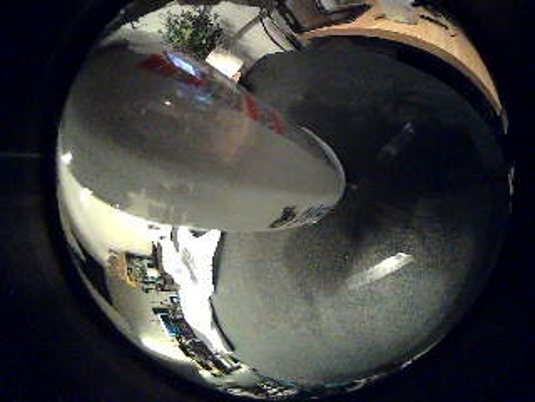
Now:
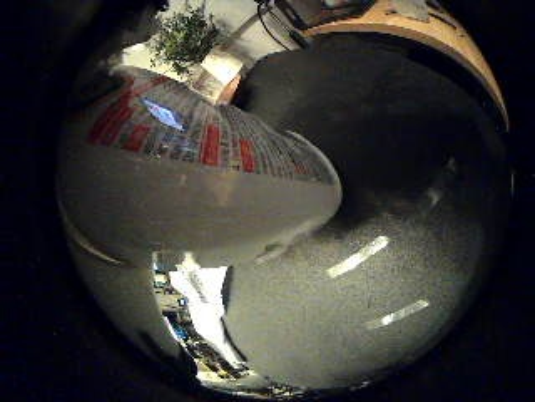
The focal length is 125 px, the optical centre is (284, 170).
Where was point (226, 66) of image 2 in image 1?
[228, 63]
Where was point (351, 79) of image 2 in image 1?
[330, 74]
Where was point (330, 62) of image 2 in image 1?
[316, 62]
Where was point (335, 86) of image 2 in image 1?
[317, 80]
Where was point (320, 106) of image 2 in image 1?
[304, 95]
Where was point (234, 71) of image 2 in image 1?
[235, 68]
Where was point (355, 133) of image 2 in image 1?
[327, 112]
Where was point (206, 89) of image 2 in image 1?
hidden
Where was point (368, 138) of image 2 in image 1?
[337, 114]
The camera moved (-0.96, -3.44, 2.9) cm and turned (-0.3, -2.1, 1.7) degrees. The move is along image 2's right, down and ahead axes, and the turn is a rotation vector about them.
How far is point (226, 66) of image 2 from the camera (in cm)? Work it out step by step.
In image 1: (228, 63)
Lens distortion: too large to triangulate
Estimated depth ≈ 30.5 cm
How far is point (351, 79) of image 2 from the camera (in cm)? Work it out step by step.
In image 1: (330, 74)
Lens distortion: too large to triangulate
Estimated depth ≈ 10.8 cm
